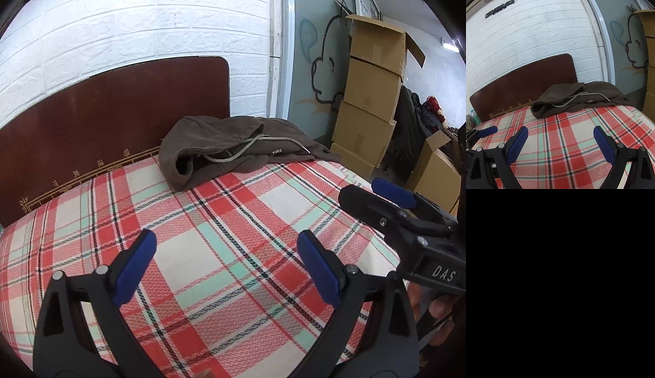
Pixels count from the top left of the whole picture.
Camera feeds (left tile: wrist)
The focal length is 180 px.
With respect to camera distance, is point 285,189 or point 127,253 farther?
point 285,189

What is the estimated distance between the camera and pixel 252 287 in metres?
0.195

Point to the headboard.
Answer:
[102, 116]

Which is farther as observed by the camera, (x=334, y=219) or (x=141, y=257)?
(x=334, y=219)

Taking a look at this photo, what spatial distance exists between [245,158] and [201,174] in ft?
0.337

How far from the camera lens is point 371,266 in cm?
18.4

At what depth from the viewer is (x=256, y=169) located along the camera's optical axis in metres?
0.387

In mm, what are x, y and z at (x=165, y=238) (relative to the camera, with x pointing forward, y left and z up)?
(259, 98, -80)

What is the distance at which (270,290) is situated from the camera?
18.9cm

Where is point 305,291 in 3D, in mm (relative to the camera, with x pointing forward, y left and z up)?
(181, -97, -132)

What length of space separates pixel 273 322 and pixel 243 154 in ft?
1.038

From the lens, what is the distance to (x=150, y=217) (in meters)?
0.290

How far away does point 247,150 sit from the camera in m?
0.376

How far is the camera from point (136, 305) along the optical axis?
0.172 m

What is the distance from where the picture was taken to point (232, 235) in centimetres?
26.3

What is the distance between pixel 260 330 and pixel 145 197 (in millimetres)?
305

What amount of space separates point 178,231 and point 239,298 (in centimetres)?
14.0

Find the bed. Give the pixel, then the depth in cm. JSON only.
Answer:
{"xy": [204, 247], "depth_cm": 24.7}

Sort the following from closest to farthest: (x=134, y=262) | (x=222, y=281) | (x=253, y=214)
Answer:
1. (x=134, y=262)
2. (x=222, y=281)
3. (x=253, y=214)
